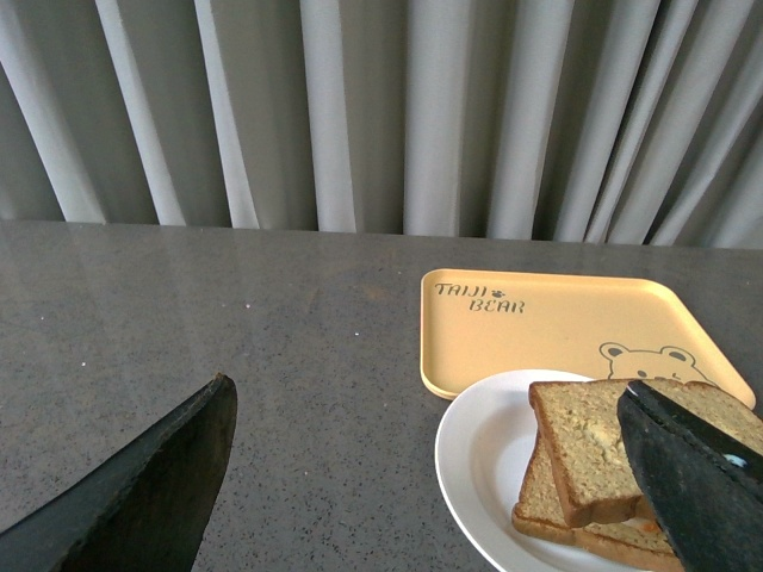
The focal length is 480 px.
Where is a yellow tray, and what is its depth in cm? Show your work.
Location: (489, 322)
Endpoints: (421, 333), (713, 342)
Apparent span = √((713 - 421)² + (342 - 333)²) = 292 px
Actual span ≈ 30.2 cm
Depth = focal length × actual span / apparent span = 480 × 30.2 / 292 = 49.6 cm
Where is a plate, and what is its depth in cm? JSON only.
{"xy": [485, 434], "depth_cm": 38.1}
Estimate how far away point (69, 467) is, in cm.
36.9
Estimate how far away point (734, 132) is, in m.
0.586
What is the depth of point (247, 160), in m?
0.641
